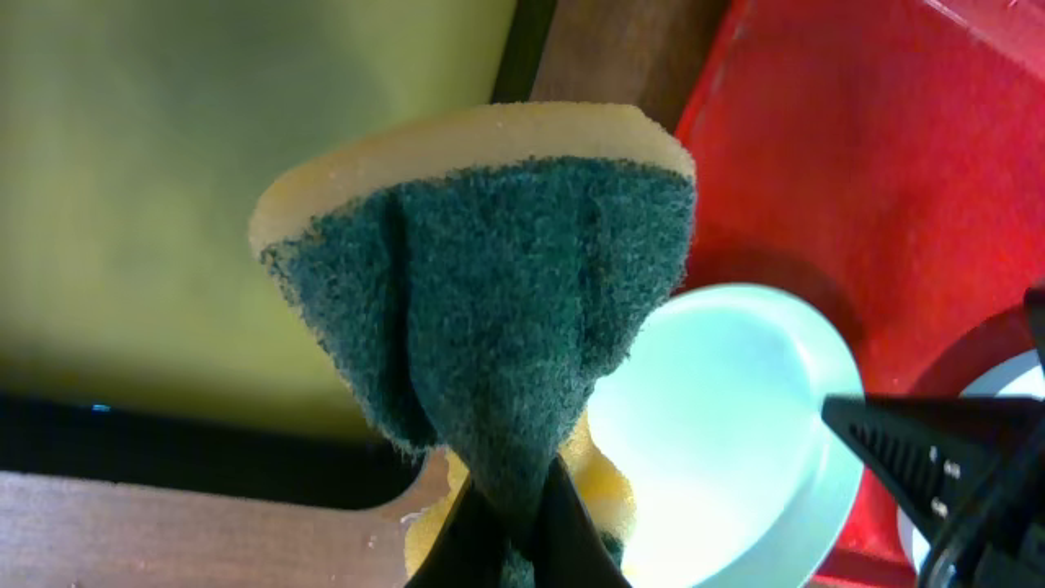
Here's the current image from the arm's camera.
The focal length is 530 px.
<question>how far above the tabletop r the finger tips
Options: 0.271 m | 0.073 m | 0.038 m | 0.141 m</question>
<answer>0.141 m</answer>
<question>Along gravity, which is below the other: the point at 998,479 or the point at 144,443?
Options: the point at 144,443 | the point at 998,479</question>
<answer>the point at 144,443</answer>
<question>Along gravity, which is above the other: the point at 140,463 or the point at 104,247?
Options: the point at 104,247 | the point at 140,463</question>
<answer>the point at 140,463</answer>
